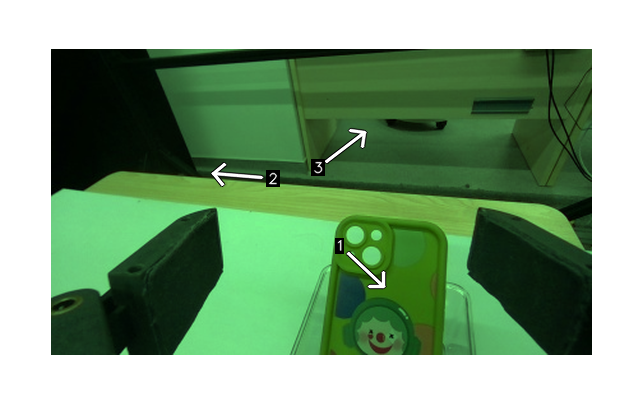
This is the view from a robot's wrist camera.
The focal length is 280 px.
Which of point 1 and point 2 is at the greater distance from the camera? Point 2.
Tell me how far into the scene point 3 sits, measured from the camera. 196.9 cm.
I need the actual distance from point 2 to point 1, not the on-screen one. 173.1 cm.
